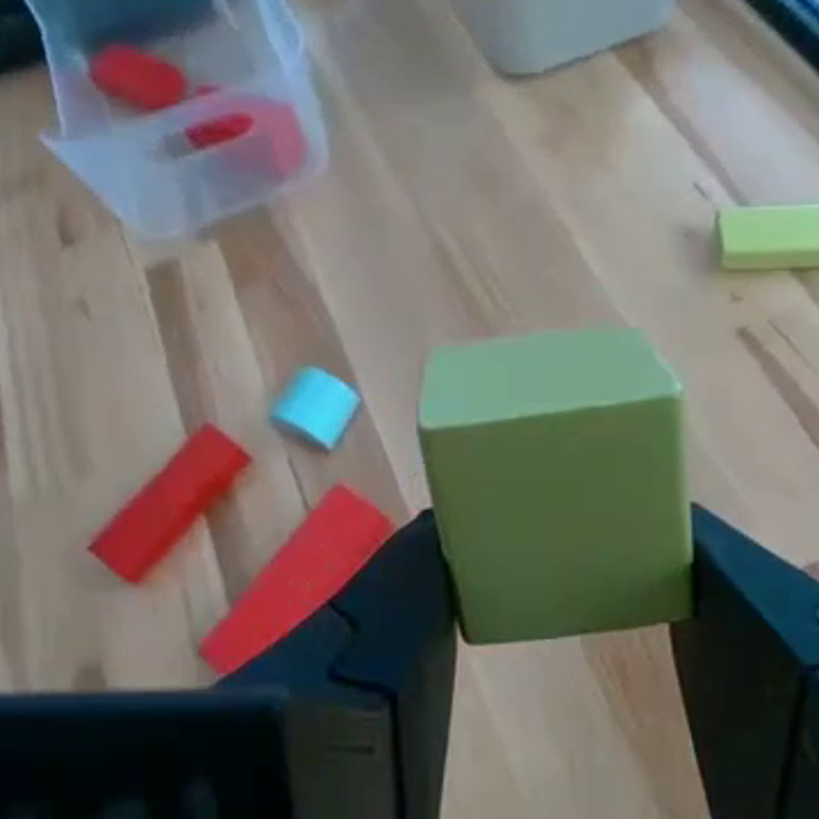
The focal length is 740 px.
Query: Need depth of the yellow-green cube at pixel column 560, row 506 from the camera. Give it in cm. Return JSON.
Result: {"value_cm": 8.5}
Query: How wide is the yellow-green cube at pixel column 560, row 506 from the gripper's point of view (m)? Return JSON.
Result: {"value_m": 0.029}
